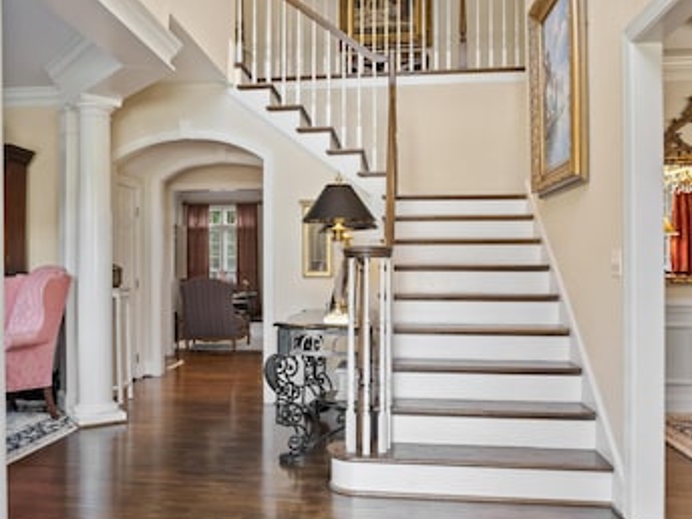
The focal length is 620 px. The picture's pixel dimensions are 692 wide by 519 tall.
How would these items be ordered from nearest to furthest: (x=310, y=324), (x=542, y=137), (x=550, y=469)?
(x=550, y=469) < (x=310, y=324) < (x=542, y=137)

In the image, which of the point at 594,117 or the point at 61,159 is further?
the point at 61,159

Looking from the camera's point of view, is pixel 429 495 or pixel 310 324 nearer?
pixel 429 495

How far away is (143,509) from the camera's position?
2.88m

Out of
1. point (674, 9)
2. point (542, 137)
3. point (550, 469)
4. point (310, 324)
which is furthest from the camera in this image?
point (542, 137)

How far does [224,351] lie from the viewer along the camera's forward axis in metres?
8.91

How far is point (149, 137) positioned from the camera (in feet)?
18.2

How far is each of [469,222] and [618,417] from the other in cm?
228

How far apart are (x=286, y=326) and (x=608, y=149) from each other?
210cm

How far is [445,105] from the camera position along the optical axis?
19.5 ft

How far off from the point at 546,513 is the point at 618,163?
170 centimetres

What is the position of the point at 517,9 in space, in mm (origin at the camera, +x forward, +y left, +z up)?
(6556, -1784, 2612)

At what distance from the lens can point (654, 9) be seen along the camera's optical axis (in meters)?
2.61

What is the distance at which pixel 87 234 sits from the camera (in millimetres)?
4629

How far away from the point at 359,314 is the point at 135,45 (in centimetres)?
214

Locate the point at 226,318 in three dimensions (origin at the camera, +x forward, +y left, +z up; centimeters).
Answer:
(851, 168, -83)

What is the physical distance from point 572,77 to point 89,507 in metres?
3.46

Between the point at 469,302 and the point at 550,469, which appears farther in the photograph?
the point at 469,302

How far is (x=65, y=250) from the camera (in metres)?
4.89

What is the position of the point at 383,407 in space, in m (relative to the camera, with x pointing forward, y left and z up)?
(3.27, -0.19, -0.79)

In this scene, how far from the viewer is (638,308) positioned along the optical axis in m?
2.86

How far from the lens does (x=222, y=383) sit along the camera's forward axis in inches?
247

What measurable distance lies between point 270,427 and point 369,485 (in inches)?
59.6
